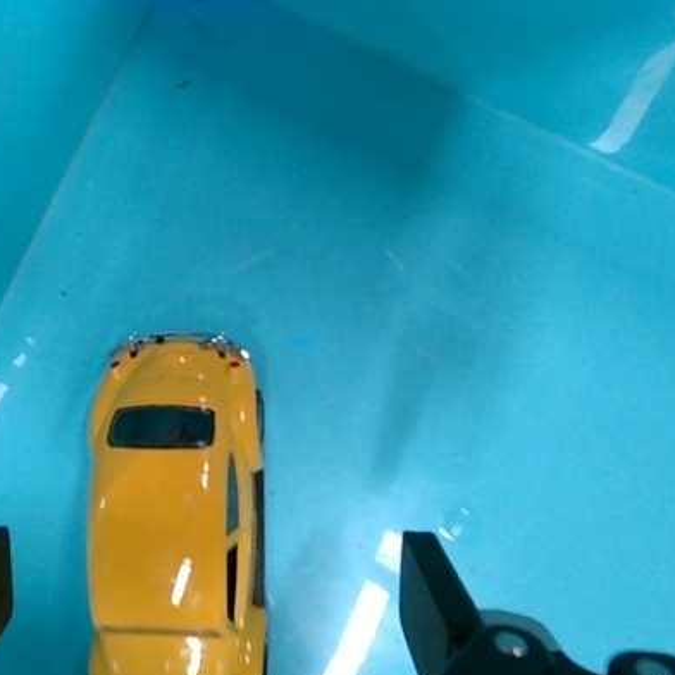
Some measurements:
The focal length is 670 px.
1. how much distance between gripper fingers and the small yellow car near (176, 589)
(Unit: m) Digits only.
0.013
